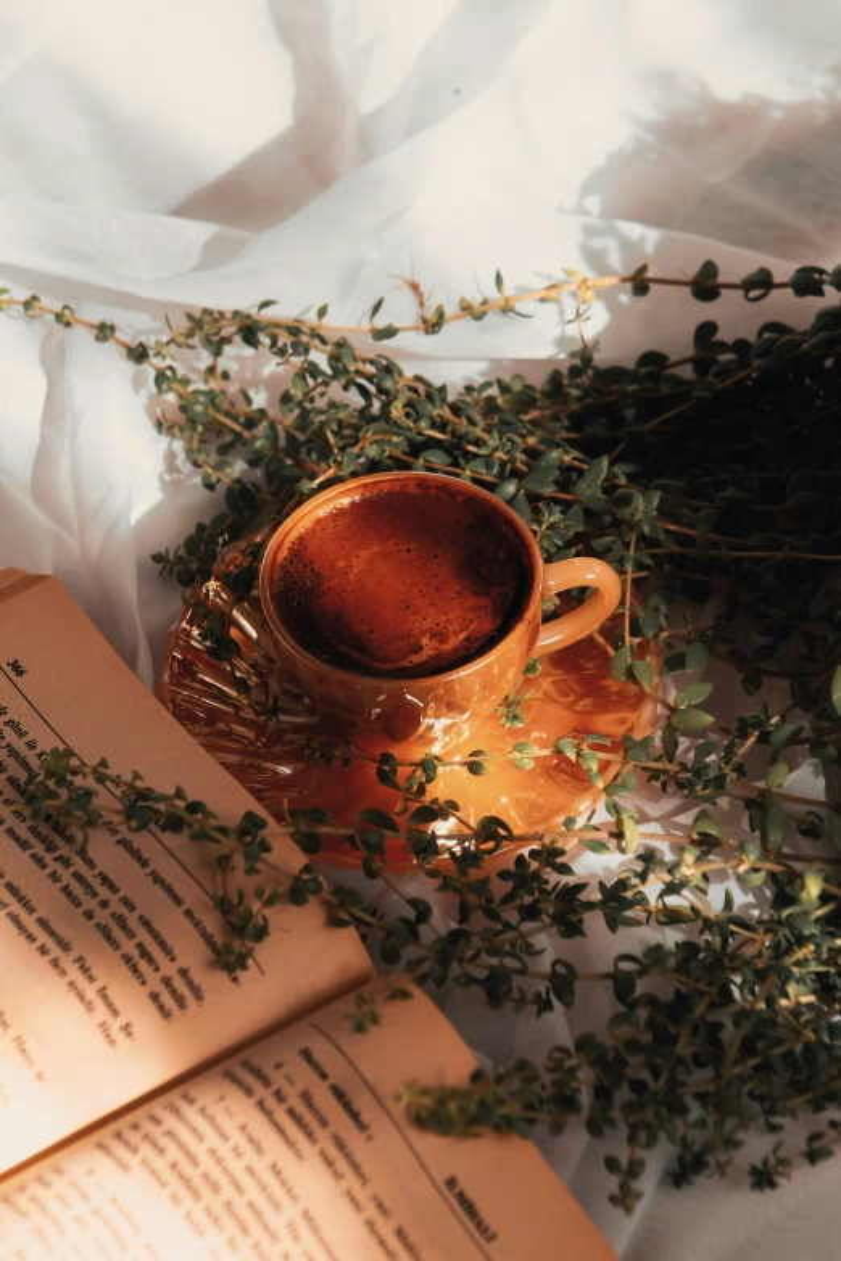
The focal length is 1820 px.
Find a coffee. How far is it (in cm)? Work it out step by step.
Pixel: (401, 578)
Endpoints: (273, 598), (530, 562)
Apparent size = √((530 - 273)² + (598 - 562)²) = 260 px
Physical size ≈ 6.3 cm
Depth = focal length × physical size / apparent size = 1820 × 6.3 / 260 = 44.1 cm
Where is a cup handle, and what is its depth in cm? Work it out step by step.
Pixel: (584, 611)
Endpoints: (538, 656), (600, 561)
Apparent size = √((600 - 538)² + (656 - 561)²) = 113 px
Physical size ≈ 2.7 cm
Depth = focal length × physical size / apparent size = 1820 × 2.7 / 113 = 43.5 cm
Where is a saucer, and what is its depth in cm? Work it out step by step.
Pixel: (294, 727)
Endpoints: (163, 702), (642, 736)
Apparent size = √((642 - 163)² + (736 - 702)²) = 480 px
Physical size ≈ 11.6 cm
Depth = focal length × physical size / apparent size = 1820 × 11.6 / 480 = 44.0 cm
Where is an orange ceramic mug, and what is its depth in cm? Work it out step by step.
Pixel: (418, 604)
Endpoints: (263, 601), (614, 607)
Apparent size = √((614 - 263)² + (607 - 601)²) = 351 px
Physical size ≈ 8.4 cm
Depth = focal length × physical size / apparent size = 1820 × 8.4 / 351 = 43.6 cm
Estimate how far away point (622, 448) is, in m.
0.48
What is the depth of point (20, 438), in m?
0.50
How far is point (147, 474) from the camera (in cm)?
50.0
